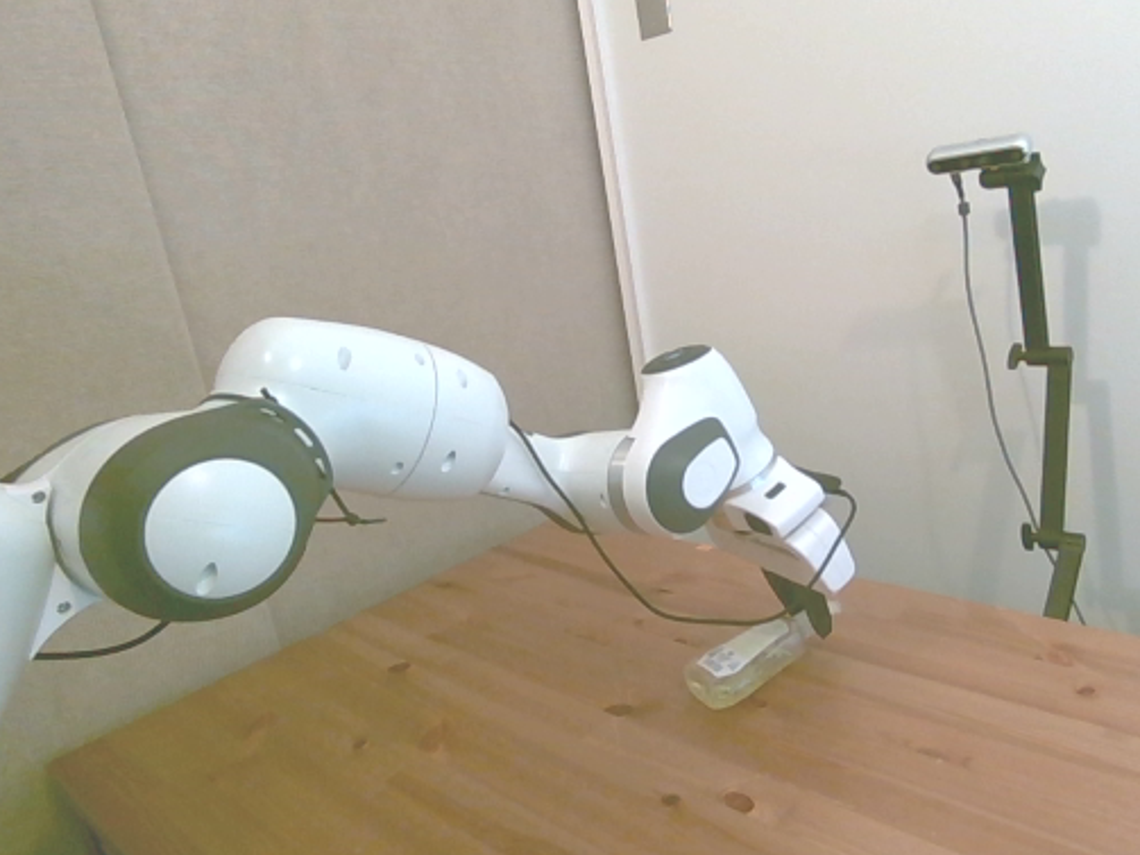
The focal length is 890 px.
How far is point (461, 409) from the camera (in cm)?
58.1
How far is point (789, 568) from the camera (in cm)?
86.1
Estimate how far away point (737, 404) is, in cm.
80.7
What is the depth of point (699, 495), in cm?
74.8
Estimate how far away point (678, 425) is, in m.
0.761
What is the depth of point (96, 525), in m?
0.410
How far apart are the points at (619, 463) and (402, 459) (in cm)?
23.2
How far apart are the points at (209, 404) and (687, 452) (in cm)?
35.8
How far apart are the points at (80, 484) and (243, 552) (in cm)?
8.7
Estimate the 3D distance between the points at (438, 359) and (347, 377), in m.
0.068
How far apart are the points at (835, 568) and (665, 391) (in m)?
0.226
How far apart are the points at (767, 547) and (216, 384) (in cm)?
51.9
